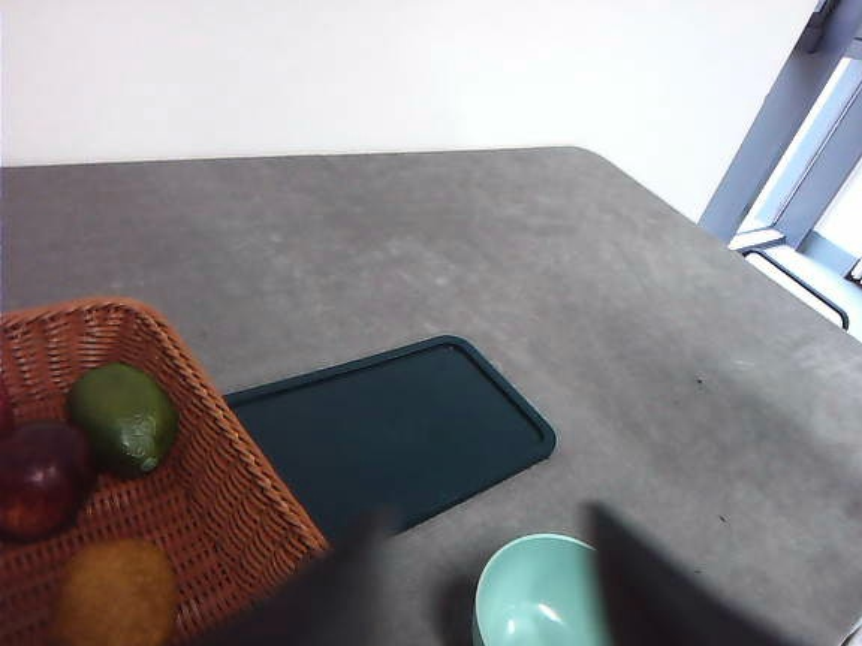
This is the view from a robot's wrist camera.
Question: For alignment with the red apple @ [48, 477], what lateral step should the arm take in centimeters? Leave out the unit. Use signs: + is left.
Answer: +23.8

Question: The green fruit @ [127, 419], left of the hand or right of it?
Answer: left

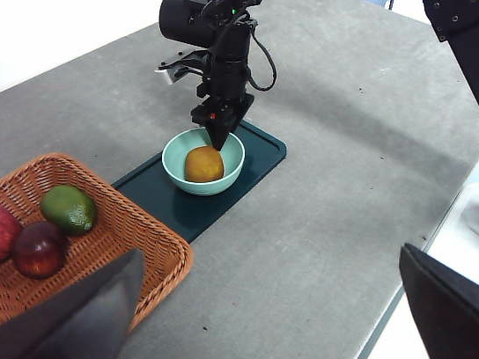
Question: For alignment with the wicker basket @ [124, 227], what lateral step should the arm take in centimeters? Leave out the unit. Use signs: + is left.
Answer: +19.5

